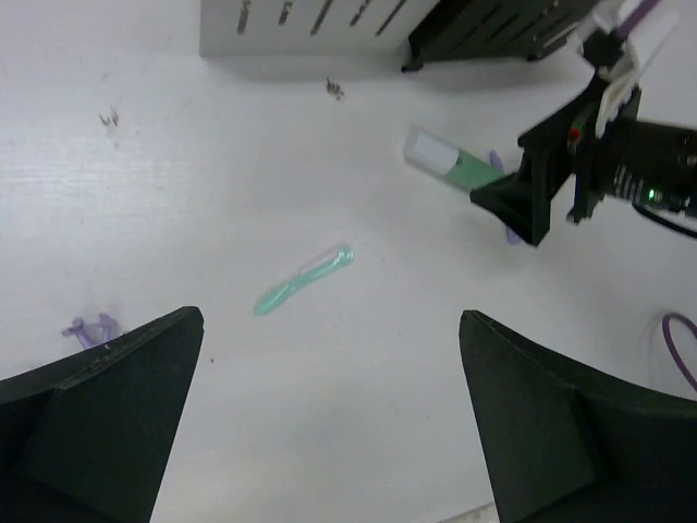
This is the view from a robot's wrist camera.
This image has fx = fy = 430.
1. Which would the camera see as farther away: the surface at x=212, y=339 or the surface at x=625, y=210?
The surface at x=625, y=210
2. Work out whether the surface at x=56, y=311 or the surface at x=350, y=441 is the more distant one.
The surface at x=350, y=441
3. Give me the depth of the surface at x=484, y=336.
12.3 cm
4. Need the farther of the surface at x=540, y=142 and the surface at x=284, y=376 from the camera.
The surface at x=284, y=376
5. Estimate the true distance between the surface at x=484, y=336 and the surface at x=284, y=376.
28.1 cm
